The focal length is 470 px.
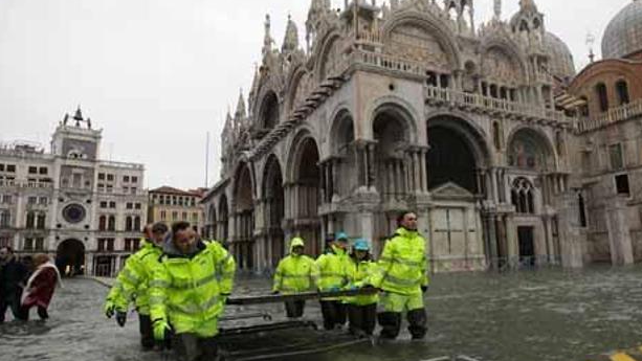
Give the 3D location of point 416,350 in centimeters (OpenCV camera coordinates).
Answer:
(125, 220, 595)

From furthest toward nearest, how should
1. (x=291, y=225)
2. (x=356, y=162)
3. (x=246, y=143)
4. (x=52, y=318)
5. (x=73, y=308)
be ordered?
(x=246, y=143)
(x=291, y=225)
(x=356, y=162)
(x=73, y=308)
(x=52, y=318)

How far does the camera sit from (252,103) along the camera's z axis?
44630 mm

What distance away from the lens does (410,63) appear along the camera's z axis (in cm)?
2506

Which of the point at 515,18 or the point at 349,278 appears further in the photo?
the point at 515,18

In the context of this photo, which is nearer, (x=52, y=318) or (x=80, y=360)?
(x=80, y=360)

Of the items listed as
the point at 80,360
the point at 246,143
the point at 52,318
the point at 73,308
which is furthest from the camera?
the point at 246,143

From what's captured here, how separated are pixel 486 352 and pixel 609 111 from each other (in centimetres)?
3118

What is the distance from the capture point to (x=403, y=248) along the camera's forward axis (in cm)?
677

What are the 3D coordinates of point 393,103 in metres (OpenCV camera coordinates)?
(3.79, -4.02, 23.79)

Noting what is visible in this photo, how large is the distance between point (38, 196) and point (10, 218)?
410 cm

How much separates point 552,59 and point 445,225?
3608 centimetres

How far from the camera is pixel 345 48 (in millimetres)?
26622

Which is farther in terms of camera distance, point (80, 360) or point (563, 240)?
point (563, 240)

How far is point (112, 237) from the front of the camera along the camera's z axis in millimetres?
71321

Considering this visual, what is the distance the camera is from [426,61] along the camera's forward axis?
28676 millimetres

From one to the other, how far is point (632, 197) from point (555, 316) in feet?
85.2

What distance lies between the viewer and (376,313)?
7.79 meters

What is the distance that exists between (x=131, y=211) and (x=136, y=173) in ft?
20.5

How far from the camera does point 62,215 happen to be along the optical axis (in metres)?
68.7

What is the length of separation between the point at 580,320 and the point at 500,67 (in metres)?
27.5

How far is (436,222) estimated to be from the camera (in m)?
24.9

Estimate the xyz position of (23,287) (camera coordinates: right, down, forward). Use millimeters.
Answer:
(-7065, 2562, 12148)
